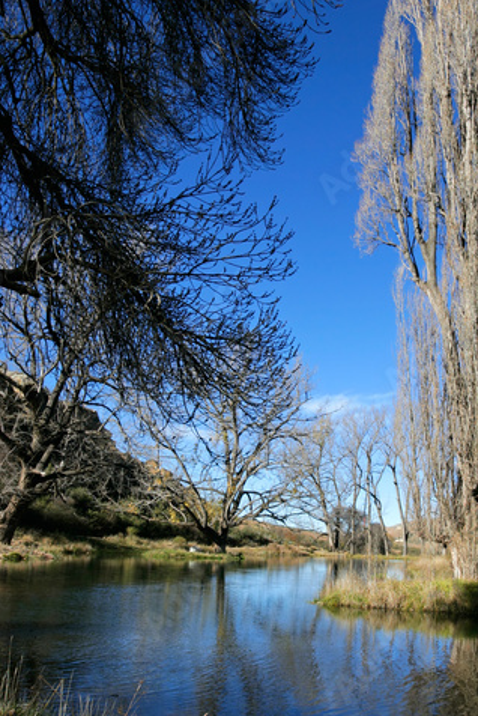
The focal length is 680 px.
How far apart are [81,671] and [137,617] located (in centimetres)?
426

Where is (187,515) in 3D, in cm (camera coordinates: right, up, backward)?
(-208, -662, -2869)

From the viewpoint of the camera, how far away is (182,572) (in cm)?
2176

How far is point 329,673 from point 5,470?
1517 centimetres

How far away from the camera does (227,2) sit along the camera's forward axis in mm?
3483

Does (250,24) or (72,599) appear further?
(72,599)

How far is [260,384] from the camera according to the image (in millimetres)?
3812

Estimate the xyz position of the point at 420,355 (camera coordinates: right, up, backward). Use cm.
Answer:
(448, 5, -1629)

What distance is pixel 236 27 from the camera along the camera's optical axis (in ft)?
11.7

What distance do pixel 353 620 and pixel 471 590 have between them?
8.75 ft

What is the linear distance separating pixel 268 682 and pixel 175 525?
25358 mm

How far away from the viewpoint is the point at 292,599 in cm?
1713

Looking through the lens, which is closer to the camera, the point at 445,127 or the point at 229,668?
the point at 229,668

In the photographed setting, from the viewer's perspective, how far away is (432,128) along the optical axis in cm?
1619

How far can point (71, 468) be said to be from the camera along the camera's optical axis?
1996 centimetres

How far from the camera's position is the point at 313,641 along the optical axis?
11.2 meters

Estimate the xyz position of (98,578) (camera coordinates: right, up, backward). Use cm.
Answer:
(-349, -559, -1748)

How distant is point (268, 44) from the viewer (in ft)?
12.1

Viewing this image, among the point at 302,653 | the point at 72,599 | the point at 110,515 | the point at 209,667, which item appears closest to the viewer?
the point at 209,667

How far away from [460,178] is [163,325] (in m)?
14.0

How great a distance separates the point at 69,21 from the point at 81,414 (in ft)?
33.5

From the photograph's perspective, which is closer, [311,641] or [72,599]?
[311,641]

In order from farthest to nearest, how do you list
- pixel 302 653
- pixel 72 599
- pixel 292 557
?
pixel 292 557
pixel 72 599
pixel 302 653
